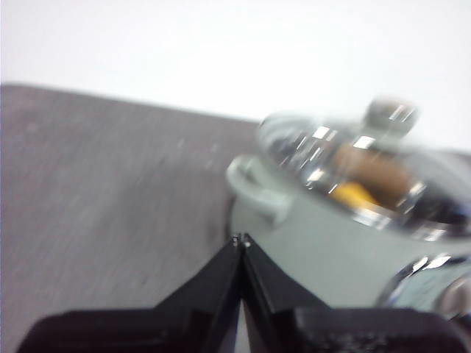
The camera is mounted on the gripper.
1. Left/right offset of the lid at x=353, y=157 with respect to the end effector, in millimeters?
My estimate is 140 mm to the right.
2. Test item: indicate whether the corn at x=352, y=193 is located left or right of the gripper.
Looks like right.
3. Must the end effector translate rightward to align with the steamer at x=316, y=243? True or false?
True.
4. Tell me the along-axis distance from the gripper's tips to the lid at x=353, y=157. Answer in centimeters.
That'd be 28.4 cm.
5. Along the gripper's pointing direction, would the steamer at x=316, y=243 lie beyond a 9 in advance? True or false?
False.
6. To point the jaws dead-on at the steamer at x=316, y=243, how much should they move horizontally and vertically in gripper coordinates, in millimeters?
Shift 60 mm to the right and 71 mm down.
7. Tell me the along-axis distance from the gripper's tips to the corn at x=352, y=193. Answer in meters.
Approx. 0.247 m.
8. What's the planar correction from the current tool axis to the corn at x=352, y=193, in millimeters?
The sideways and vertical offset from the gripper's axis to the corn at x=352, y=193 is 131 mm to the right and 85 mm down.
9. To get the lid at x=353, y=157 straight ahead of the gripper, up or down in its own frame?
For pointing at the lid at x=353, y=157, the required vertical shift in the gripper frame is down.
